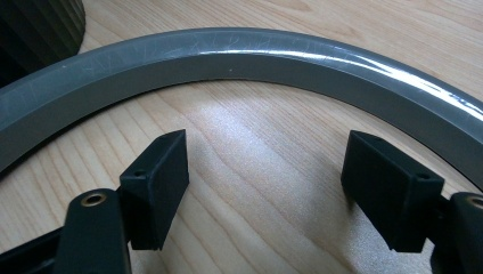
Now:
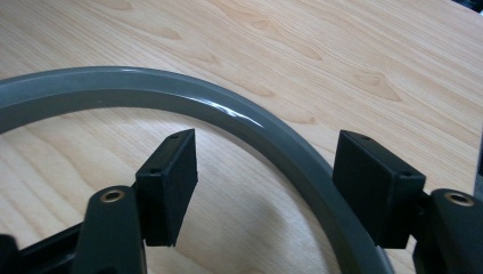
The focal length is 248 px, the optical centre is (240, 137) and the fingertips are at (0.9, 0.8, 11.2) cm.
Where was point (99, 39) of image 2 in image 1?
[225, 10]
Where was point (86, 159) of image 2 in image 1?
[220, 134]
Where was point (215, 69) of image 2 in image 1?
[357, 43]
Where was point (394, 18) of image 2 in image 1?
out of view
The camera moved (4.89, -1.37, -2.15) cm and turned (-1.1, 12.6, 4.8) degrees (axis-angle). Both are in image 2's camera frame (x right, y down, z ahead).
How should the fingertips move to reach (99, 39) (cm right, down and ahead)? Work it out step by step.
Match in image 1: (225, 10)
Lens distortion: small
Corrected for the turn = (225, 10) rotated by (1.1, -12.6, -4.8) degrees = (157, 2)
Shift in x = 157 - 99 = 58 px
Pixels from centre = 157 - 240 = -83 px
Depth = (focal length * move right - pixels from centre * move ahead) / shift = (248 * 4.89 - (-83) * (-2.15)) / 58 = (1212.72 - 178.45) / 58 = 1034.27 / 58 = 17.8 cm
Right of the camera = (x - centre x) * depth / focal length = (99 - 240) * 17.8 / 248 = -10.1 cm
Down from the camera = (y - centre y) * depth / focal length = (39 - 137) * 17.8 / 248 = -7.0 cm
From the fingertips = (right, down, depth) - fingertips = (-10.1, -7.0, 17.8) - (0.9, 0.8, 11.2) = (-11.0, -7.8, 6.6) cm
Between the fingers? no
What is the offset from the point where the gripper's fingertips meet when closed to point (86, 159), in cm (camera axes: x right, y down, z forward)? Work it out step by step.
Match in image 1: (220, 134)
Lens distortion: small
Corrected for the turn = (220, 134) rotated by (1.1, -12.6, -4.8) degrees = (163, 133)
Shift in x = 163 - 86 = 77 px
Pixels from centre = 163 - 240 = -77 px
Depth = (focal length * move right - pixels from centre * move ahead) / shift = (248 * 4.89 - (-77) * (-2.15)) / 77 = (1212.72 - 165.55) / 77 = 1047.17 / 77 = 13.6 cm
Right of the camera = (x - centre x) * depth / focal length = (86 - 240) * 13.6 / 248 = -8.4 cm
Down from the camera = (y - centre y) * depth / focal length = (159 - 137) * 13.6 / 248 = 1.2 cm
From the fingertips = (right, down, depth) - fingertips = (-8.4, 1.2, 13.6) - (0.9, 0.8, 11.2) = (-9.3, 0.4, 2.4) cm
Between the fingers? no
